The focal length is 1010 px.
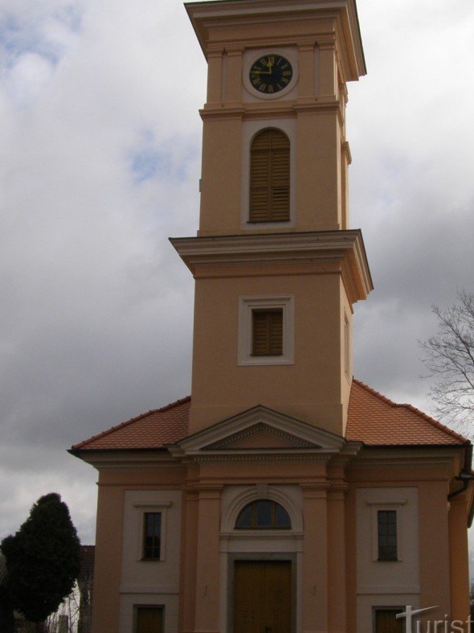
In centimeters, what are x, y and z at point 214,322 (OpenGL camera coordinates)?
(-58, -14, -2594)

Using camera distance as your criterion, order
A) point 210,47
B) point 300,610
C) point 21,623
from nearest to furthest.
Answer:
point 300,610 → point 210,47 → point 21,623

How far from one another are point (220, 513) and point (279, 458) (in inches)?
75.3

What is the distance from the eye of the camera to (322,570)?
2362 centimetres

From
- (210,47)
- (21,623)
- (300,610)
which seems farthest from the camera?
(21,623)

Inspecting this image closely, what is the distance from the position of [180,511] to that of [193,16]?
531 inches

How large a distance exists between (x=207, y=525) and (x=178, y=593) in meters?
2.15

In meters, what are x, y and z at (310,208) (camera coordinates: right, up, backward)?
(1.91, 2.80, -26.21)

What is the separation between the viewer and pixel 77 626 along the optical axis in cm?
5025

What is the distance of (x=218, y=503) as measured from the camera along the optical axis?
24.5 meters

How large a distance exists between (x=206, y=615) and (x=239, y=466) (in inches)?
136

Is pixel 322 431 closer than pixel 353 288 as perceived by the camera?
Yes

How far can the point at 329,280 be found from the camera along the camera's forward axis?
25.6 m

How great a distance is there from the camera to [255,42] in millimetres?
27766

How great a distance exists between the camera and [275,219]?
26.4 meters

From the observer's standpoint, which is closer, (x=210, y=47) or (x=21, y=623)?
(x=210, y=47)

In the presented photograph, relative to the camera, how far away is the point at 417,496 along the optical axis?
80.8 ft

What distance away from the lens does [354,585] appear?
951 inches

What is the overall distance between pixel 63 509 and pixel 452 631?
11.6 metres

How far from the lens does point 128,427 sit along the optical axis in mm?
27657

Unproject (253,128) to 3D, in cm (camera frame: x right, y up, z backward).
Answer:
(45, 509, -2727)

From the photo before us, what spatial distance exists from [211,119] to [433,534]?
1222 cm

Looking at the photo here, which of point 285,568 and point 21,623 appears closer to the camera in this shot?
point 285,568
